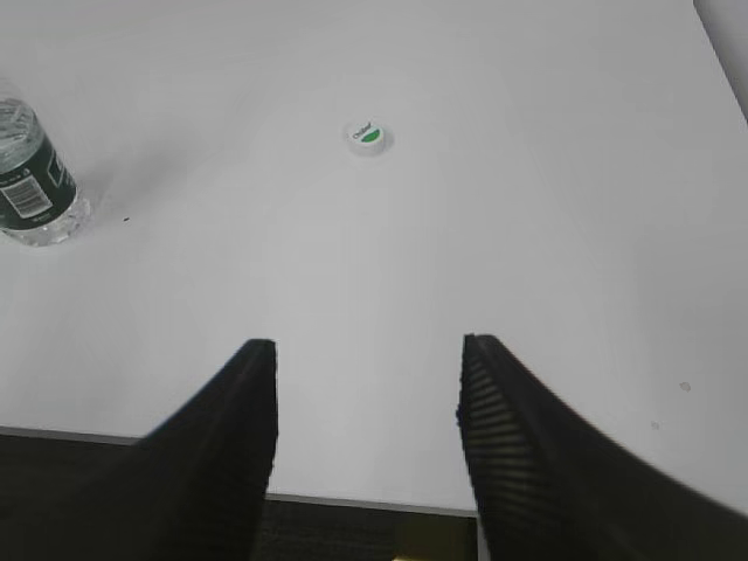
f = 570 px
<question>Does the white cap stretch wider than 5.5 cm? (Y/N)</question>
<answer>N.</answer>
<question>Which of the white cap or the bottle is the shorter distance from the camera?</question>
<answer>bottle</answer>
